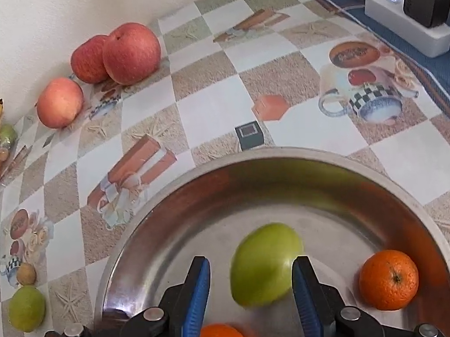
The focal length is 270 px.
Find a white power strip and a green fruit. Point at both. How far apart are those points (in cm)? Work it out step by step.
White power strip: pixel (384, 5), depth ≈ 22.2 cm
Green fruit: pixel (262, 260), depth ≈ 13.0 cm
Difference in the image plane ≈ 29.5 cm
Depth difference = 22.2 - 13.0 = 9.2 cm
Total distance = √(difference in the image plane² + depth difference²) = √(29.5² + 9.2²) = 30.9 cm
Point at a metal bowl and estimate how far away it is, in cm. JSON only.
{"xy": [347, 213], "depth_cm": 16.3}
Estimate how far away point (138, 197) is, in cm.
21.5
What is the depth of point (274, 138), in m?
0.207
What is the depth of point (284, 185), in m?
0.175
